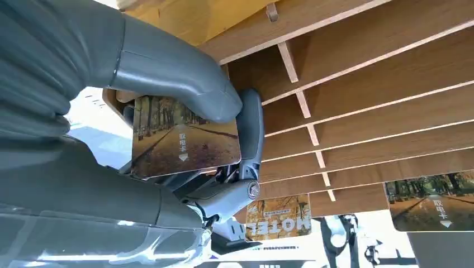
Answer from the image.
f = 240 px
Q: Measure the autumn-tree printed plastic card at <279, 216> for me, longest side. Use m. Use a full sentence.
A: The longest side of the autumn-tree printed plastic card at <279, 216> is approximately 0.055 m.
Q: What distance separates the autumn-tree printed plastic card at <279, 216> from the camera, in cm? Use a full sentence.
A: From the viewpoint of this photo, the autumn-tree printed plastic card at <279, 216> is 19.9 cm away.
